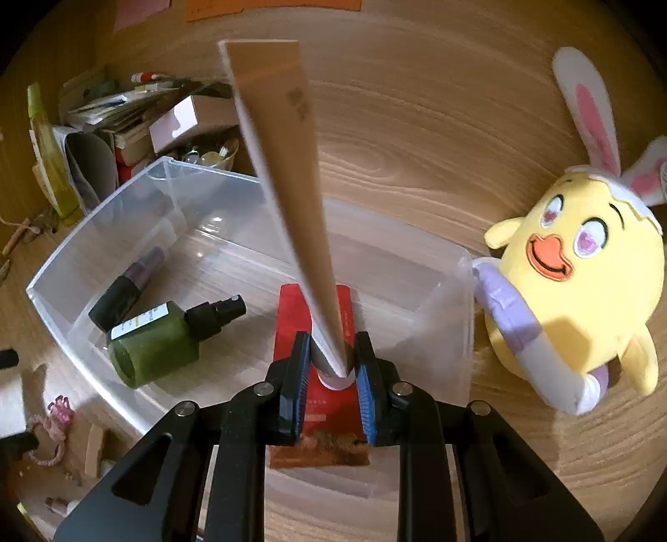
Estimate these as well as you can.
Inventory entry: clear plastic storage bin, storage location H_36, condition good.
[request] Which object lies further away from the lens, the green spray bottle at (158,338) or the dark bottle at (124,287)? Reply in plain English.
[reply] I'd go with the dark bottle.
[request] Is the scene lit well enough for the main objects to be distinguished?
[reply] Yes, the scene is lit well enough for the main objects to be distinguished clearly.
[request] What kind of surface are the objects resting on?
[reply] The objects are resting on a surface with a light brown wood-grain finish.
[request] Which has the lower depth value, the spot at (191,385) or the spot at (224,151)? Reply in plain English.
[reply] The spot at (191,385) is the nearer one.
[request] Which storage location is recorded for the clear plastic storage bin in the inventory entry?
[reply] The recorded storage location is H_36.
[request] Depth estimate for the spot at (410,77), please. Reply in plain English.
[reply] It's about 16.2 cm away.
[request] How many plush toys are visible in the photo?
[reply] There is one plush toy visible.
